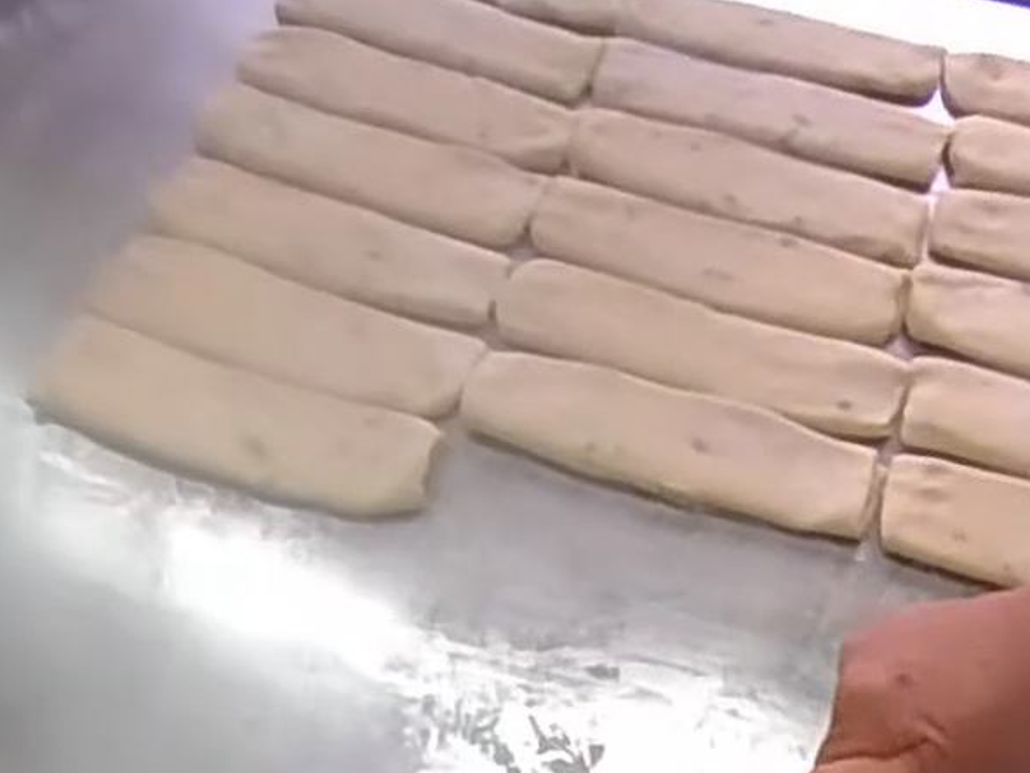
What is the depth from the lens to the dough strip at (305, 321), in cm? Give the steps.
Edge pixels: (102, 268), (461, 391)
Real size parallel to the image plane ≈ 18.2 cm
Size in the image = √((461 − 102)² + (391 − 268)²) = 379 px
Focal length ≈ 1390 px
Distance = focal length × real size / size in the image = 1390 × 18.2 / 379 = 66.7 cm
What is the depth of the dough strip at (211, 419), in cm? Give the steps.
Edge pixels: (42, 362), (428, 485)
Real size parallel to the image plane ≈ 18.6 cm
Size in the image = √((428 − 42)² + (485 − 362)²) = 405 px
Distance = focal length × real size / size in the image = 1390 × 18.6 / 405 = 63.8 cm
